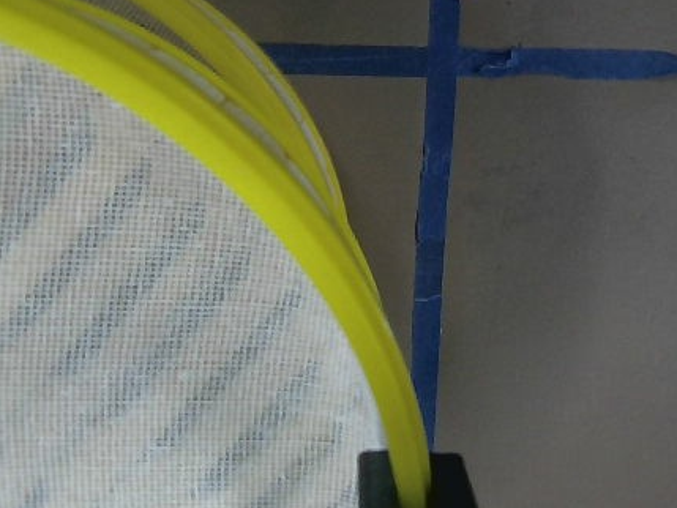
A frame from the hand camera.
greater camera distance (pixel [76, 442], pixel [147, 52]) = pixel [76, 442]
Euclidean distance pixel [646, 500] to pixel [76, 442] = 21.8 cm
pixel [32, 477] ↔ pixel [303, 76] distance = 14.5 cm
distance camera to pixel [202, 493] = 18.2 cm
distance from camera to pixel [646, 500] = 28.6 cm
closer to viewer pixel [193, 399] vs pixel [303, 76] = pixel [193, 399]
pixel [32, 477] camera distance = 18.6 cm
